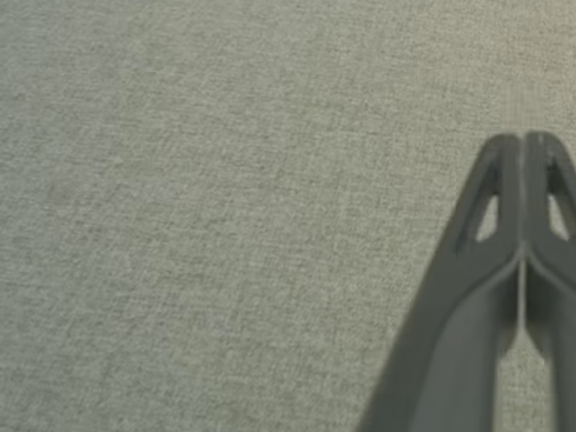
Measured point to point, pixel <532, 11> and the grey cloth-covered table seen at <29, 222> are 199 mm apart.
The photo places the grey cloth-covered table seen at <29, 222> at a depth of 223 mm.
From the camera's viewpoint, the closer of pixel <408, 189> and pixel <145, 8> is pixel <408, 189>.
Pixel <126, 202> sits 224 mm from the camera.
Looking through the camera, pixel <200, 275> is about 204 mm away.
